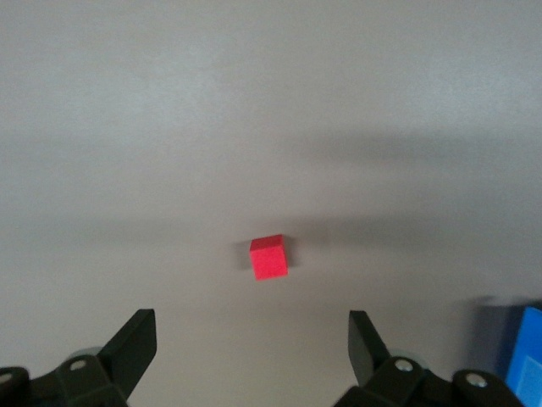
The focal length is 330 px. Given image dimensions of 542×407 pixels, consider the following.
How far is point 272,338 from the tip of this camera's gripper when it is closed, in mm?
229

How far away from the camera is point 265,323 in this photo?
370mm

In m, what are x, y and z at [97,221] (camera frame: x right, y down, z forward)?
(-0.186, 0.015, 0.346)

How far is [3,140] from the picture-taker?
328 millimetres

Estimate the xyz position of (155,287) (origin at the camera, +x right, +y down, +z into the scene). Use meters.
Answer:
(-0.131, 0.089, 0.362)

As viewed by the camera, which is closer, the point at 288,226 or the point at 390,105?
the point at 390,105

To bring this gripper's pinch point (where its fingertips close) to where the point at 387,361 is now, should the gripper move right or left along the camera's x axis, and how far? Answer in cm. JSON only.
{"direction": "right", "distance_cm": 4.8}

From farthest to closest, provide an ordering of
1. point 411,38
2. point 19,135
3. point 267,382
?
point 267,382, point 19,135, point 411,38

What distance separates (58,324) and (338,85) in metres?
0.41

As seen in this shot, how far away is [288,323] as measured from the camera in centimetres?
36.9

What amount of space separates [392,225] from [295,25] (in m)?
0.21

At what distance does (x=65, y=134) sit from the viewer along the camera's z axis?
0.32 metres

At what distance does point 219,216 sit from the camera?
1.110 feet

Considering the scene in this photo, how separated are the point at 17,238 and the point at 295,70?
34.3cm

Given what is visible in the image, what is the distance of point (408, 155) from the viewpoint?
31.6cm

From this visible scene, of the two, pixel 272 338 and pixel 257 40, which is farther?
pixel 272 338

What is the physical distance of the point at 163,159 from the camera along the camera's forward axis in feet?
1.07

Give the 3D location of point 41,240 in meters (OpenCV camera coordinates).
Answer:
(-0.252, 0.036, 0.354)

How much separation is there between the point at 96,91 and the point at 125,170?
0.08 metres

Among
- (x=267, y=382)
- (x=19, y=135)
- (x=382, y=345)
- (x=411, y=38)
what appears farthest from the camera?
(x=267, y=382)

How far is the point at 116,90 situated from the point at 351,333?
300 millimetres

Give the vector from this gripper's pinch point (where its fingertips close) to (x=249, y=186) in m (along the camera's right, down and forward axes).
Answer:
(-0.014, -0.082, 0.165)

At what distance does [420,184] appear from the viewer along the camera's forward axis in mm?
323

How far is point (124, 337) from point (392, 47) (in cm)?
30.4

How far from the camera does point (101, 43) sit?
0.991 feet

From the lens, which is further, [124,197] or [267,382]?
[267,382]

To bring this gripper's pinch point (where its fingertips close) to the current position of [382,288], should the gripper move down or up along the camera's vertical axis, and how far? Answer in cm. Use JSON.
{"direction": "down", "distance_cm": 2.6}
